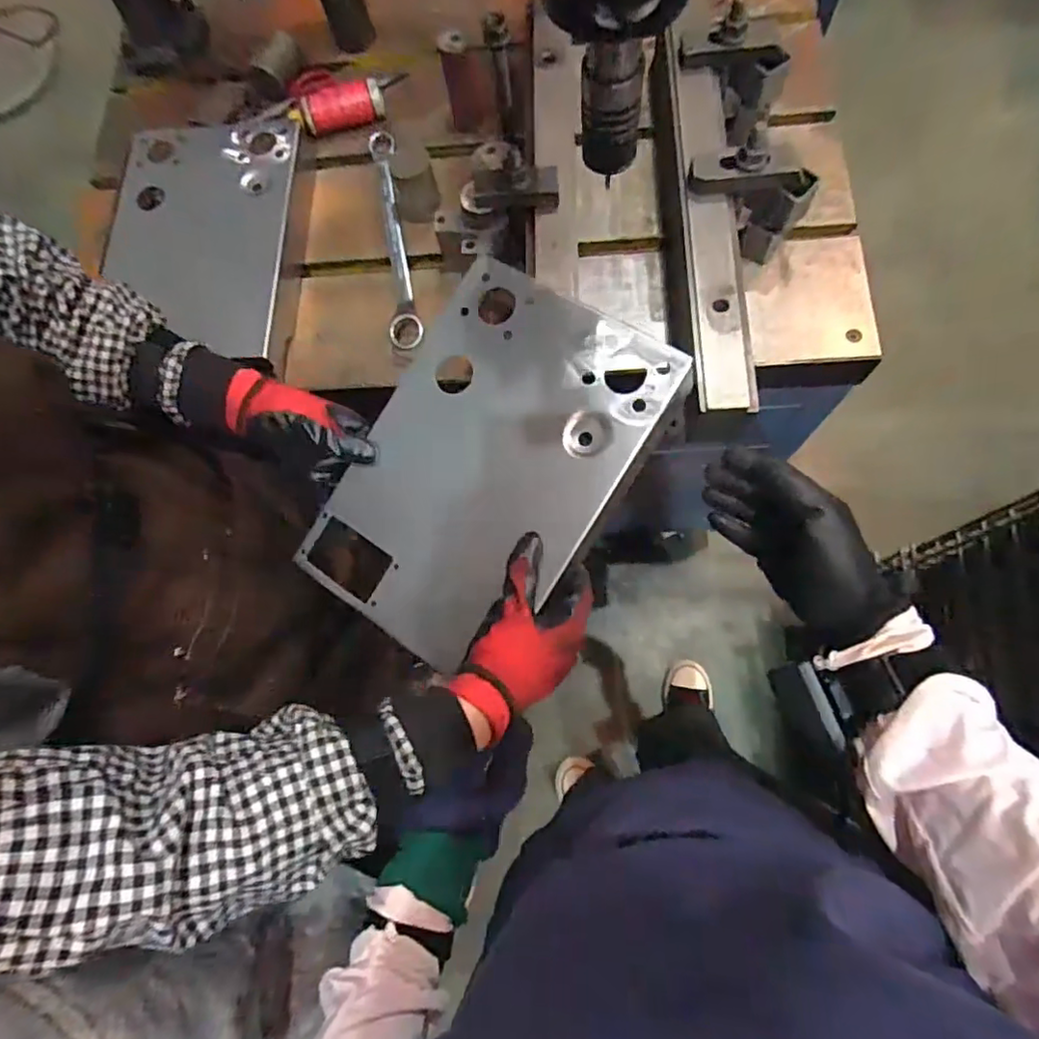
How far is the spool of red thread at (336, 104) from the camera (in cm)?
70.4
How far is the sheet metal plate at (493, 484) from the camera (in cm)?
48.0
